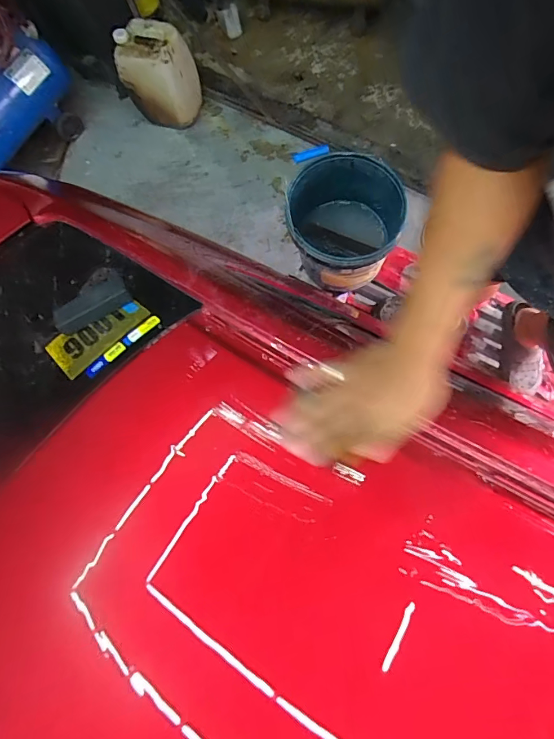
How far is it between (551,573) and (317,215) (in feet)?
3.772

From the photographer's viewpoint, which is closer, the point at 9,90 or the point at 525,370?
the point at 525,370

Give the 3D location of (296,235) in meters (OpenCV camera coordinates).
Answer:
(0.053, -0.337, 0.964)

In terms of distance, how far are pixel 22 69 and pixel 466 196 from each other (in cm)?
268.5

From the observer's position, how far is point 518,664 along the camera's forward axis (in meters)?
1.127

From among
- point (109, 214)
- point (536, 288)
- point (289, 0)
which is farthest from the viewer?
point (289, 0)

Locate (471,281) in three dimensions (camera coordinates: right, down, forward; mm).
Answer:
(190, -87, 367)

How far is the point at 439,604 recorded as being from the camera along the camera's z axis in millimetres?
1265

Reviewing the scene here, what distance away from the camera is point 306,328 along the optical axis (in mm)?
557

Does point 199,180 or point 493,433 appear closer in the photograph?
point 493,433

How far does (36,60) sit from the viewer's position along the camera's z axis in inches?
81.69

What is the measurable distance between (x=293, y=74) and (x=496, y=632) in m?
2.825

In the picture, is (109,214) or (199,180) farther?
(199,180)

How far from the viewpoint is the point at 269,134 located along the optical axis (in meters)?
2.155

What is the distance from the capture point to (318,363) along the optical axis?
502 millimetres

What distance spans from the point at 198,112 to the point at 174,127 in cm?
17.0

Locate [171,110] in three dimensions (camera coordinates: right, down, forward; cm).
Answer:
(-59.1, -147.5, 218.3)

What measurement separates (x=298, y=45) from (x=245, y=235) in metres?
1.291

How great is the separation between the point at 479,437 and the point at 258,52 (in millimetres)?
2654

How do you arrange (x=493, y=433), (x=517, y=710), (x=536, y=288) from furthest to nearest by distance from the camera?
(x=517, y=710), (x=536, y=288), (x=493, y=433)

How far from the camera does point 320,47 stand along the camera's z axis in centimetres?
221.5

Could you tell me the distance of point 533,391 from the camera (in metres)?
1.108

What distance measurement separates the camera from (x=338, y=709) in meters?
1.023
